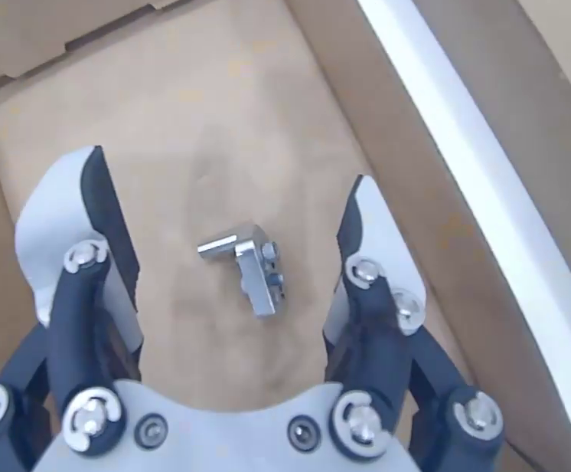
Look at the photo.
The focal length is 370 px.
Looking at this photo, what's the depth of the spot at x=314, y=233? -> 194 millimetres
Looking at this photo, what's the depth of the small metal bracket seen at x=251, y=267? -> 174 millimetres
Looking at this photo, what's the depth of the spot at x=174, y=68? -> 185 millimetres
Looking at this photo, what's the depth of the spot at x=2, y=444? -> 62 millimetres
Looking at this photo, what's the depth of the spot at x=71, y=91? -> 181 millimetres
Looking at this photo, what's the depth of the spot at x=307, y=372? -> 197 millimetres
